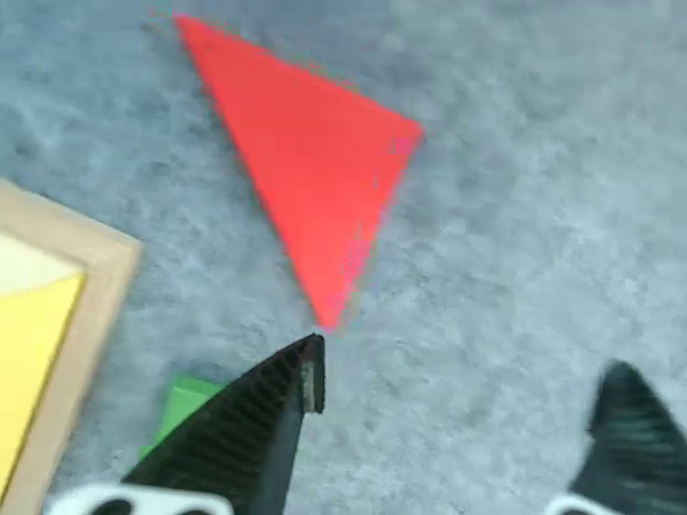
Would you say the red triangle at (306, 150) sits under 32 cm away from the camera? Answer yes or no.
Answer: Yes
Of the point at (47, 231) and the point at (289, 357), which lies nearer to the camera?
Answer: The point at (289, 357) is in front.
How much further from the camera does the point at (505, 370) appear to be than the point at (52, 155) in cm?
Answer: It's 2.7 cm farther away.
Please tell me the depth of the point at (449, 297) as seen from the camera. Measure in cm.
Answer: The point at (449, 297) sits about 16.0 cm away.
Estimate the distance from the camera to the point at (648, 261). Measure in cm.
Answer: Depth: 15.9 cm.
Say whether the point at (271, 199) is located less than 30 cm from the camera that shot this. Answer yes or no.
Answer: Yes
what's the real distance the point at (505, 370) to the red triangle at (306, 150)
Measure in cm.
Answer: Around 10.0 cm.
